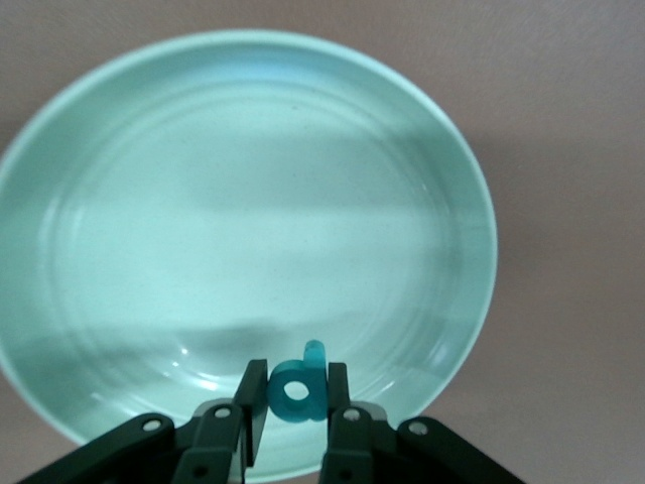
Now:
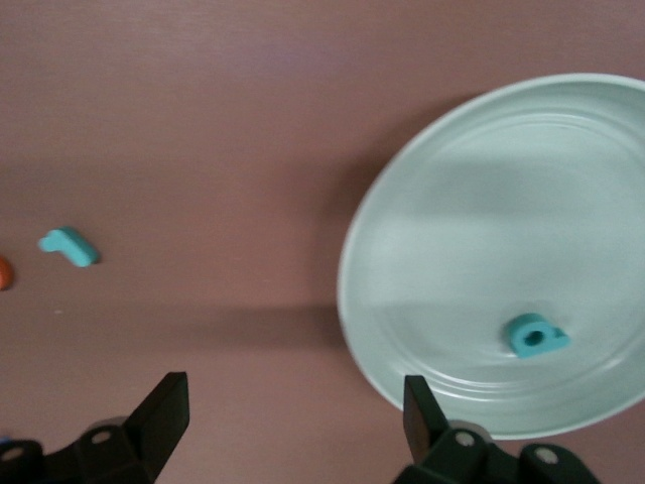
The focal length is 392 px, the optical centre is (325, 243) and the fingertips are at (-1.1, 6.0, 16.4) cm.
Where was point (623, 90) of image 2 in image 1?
[337, 61]
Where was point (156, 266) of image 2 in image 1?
out of view
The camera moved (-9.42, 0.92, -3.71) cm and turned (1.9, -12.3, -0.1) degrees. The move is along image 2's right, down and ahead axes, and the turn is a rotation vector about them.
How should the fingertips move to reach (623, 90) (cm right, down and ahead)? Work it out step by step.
Same point in image 1: (337, 61)
Lens distortion: small
With the camera's turn undone = (337, 61) rotated by (-1.9, 12.3, 0.1) degrees = (423, 72)
Disparity in x = 423 - 623 = -200 px
Pixels from centre = 423 - 325 = 98 px
Depth = (focal length · move right - pixels from centre · move ahead) / disparity = (392 · (-9.42) - 98 · (-3.71)) / (-200) = (-3692.64 - (-363.58)) / (-200) = -3329.06 / (-200) = 16.6 cm
Right of the camera ≈ 12.8 cm
Down from the camera ≈ -6.6 cm
Offset = (right, down, depth) - fingertips = (12.8, -6.6, 16.6) - (-1.1, 6.0, 16.4) = (13.9, -12.6, 0.2) cm
Would closing now pinch that exact spot? no
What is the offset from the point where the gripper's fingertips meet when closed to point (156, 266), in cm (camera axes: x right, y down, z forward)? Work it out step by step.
Same point in image 1: out of view, so can't triangulate
Estimated depth ≈ 22.5 cm
Right of the camera = (x - centre x) · depth / focal length = (156 - 325) · 22.5 / 392 = -9.7 cm
Down from the camera = (y - centre y) · depth / focal length = (266 - 243) · 22.5 / 392 = 1.3 cm
Offset = (right, down, depth) - fingertips = (-9.7, 1.3, 22.5) - (-1.1, 6.0, 16.4) = (-8.6, -4.7, 6.1) cm
Would closing now pinch that exact spot? no
